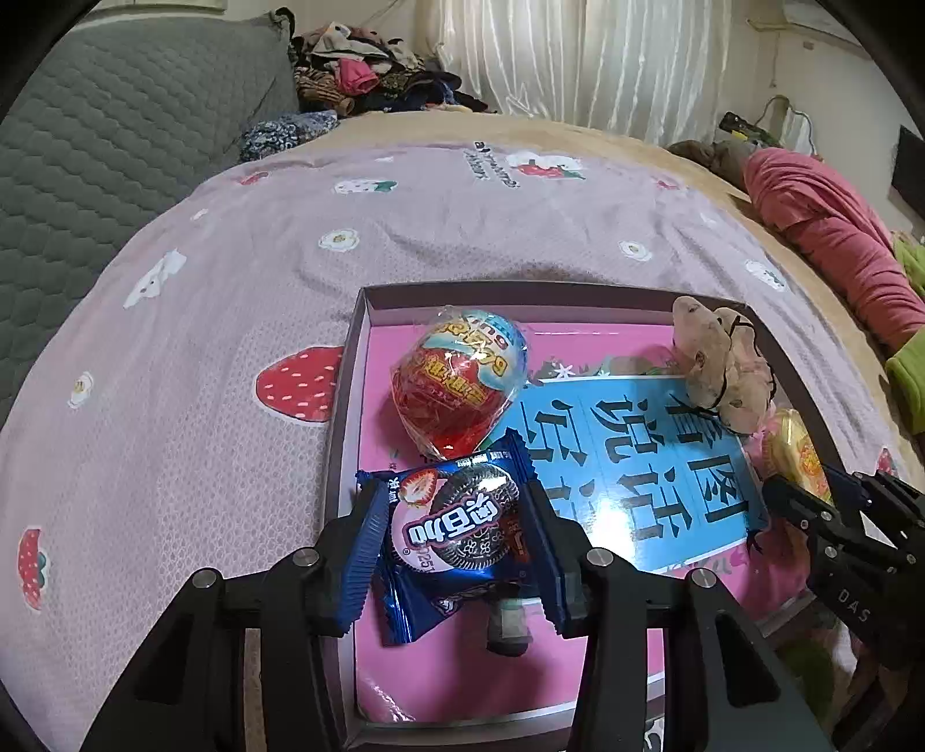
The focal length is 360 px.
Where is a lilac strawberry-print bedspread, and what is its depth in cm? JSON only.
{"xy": [232, 347], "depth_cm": 20.5}
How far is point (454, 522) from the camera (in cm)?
11.9
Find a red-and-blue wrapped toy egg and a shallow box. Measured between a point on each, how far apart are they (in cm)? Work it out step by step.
Red-and-blue wrapped toy egg: at (460, 388), depth ≈ 14.3 cm
Shallow box: at (521, 288), depth ≈ 21.2 cm
Offset across the image ≈ 7.4 cm
Depth offset = 21.2 - 14.3 = 6.9 cm
Distance = √(offset across the image² + depth offset²) = √(7.4² + 6.9²) = 10.1 cm
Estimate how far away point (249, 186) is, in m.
0.405
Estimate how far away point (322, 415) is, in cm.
18.1
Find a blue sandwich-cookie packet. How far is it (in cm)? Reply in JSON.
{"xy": [457, 509], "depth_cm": 12.2}
